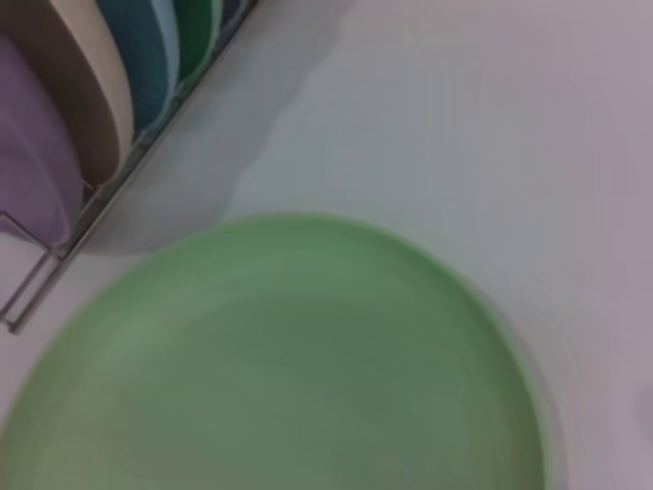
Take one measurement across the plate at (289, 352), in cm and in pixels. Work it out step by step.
Real size ~ 21.4 cm
Edges: (48, 352), (510, 352)
Size in the image = 510 - 48 = 462 px
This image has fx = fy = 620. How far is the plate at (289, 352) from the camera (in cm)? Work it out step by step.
Depth = focal length * real size / size in the image = 620 * 21.4 / 462 = 28.7 cm
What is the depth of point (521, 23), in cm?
34.5
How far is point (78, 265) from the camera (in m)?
0.329
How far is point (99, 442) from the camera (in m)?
0.286
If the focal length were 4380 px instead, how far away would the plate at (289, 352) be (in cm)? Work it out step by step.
Depth = focal length * real size / size in the image = 4380 * 21.4 / 462 = 202.9 cm
